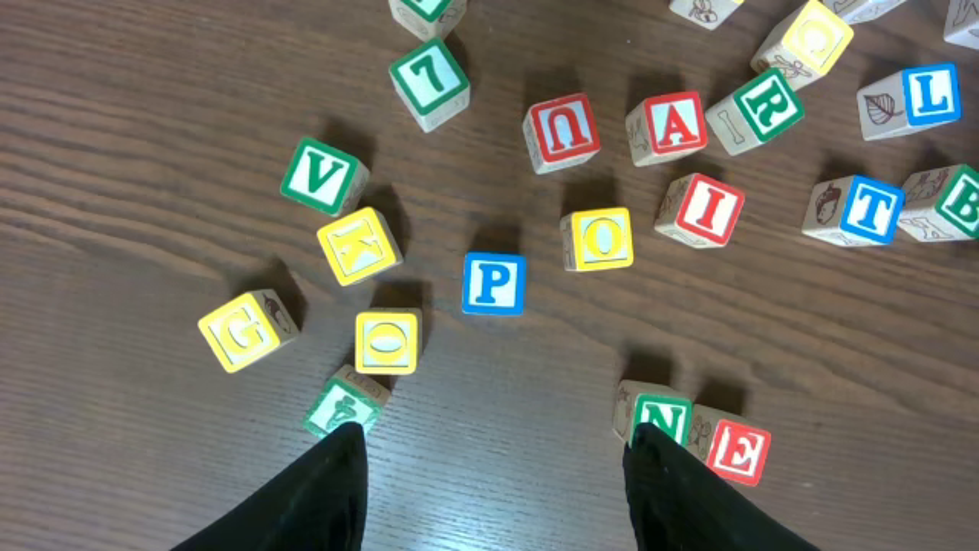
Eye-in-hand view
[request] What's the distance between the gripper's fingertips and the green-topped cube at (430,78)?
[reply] Around 7.8 in
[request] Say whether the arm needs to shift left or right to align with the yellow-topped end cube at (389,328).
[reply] Left
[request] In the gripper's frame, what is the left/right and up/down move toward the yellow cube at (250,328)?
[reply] Left 4.6 in, down 2.2 in
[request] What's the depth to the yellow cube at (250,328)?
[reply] Around 9.4 in
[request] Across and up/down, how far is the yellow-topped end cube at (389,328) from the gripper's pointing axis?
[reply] Left 2.0 in, down 2.3 in
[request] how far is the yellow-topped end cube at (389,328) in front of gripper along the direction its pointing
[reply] Around 5.3 in
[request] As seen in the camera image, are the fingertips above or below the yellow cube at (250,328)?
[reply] Below
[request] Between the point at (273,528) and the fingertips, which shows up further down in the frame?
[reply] The point at (273,528)
